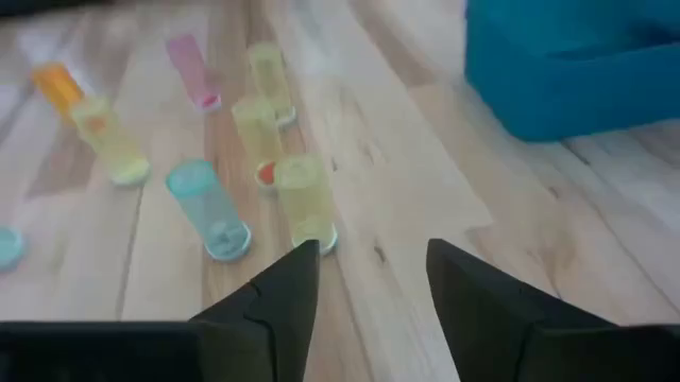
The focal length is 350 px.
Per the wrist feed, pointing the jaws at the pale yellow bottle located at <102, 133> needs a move up.
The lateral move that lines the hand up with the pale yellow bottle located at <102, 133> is 163 millimeters left.
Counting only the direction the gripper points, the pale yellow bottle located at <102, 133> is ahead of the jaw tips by 122 millimeters.
